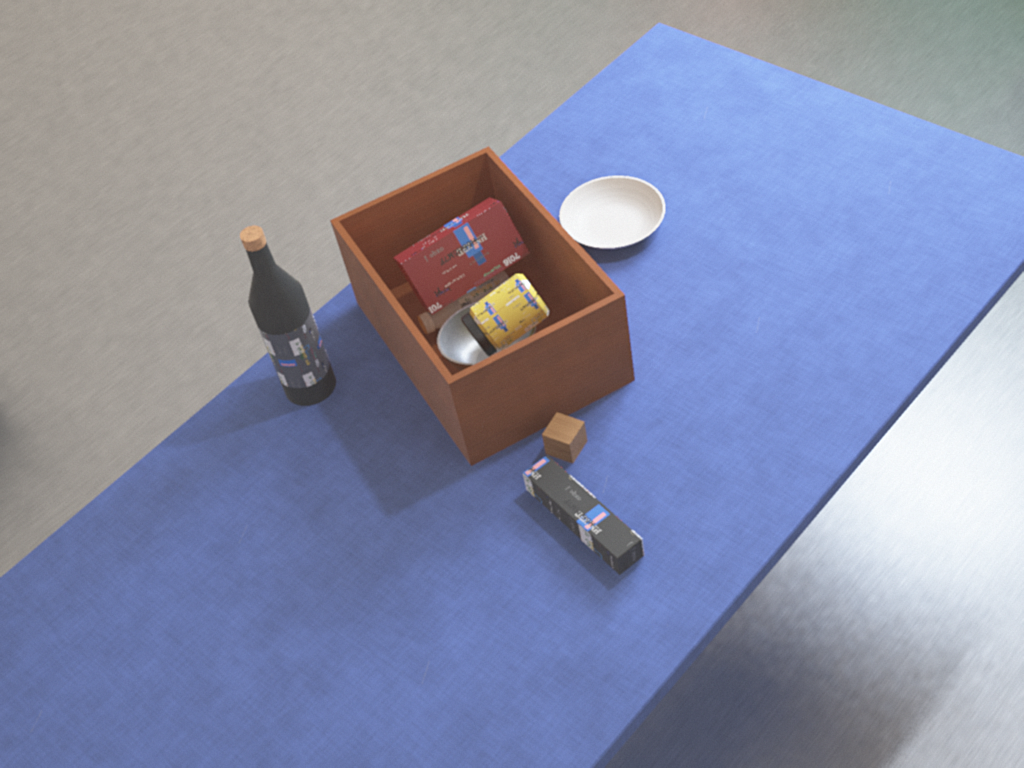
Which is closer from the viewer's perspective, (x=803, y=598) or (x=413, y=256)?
(x=413, y=256)

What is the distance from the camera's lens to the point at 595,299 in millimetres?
1861

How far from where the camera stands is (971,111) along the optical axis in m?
3.107

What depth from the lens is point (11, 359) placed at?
9.940ft

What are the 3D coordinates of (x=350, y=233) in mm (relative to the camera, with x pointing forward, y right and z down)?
(1977, -233, -217)

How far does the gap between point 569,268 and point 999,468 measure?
3.366 feet

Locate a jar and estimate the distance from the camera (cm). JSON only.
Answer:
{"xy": [505, 315], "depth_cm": 180.8}

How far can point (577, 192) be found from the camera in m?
2.133

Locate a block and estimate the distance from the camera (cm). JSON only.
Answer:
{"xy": [564, 437], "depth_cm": 179.9}

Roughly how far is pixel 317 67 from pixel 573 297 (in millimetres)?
1887

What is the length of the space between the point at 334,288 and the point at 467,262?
1143 millimetres

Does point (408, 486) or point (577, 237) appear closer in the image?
point (408, 486)

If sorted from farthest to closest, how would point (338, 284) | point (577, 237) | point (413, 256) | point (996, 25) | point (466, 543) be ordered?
point (996, 25) → point (338, 284) → point (577, 237) → point (413, 256) → point (466, 543)

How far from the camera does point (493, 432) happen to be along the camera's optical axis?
5.974 ft

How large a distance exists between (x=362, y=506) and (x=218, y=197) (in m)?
1.672

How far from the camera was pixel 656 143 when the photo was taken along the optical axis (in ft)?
7.300

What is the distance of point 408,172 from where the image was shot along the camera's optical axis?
3.255 m

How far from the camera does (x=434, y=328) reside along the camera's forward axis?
78.24 inches

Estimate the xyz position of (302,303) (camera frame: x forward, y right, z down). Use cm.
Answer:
(183.9, -28.1, -10.8)
